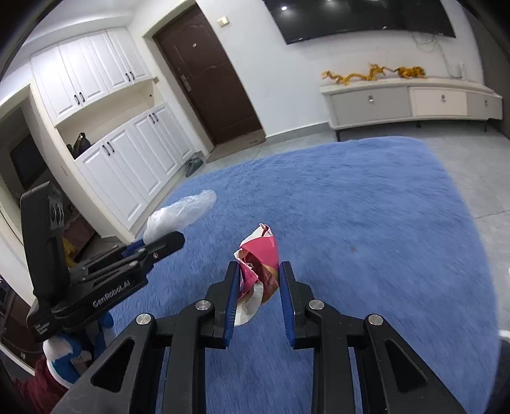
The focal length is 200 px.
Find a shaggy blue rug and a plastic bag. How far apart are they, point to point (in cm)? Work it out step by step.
Shaggy blue rug: pixel (370, 223), depth: about 18.2 cm
Plastic bag: pixel (174, 217), depth: about 17.3 cm
Gap in the image plane: about 19.6 cm
Depth gap = 18.2 - 17.3 = 0.9 cm
Distance = sqrt(gap in the image plane^2 + depth gap^2) = sqrt(19.6^2 + 0.9^2) = 19.6 cm
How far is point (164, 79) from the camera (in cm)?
180.9
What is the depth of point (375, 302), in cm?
12.7
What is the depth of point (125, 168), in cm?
156.1
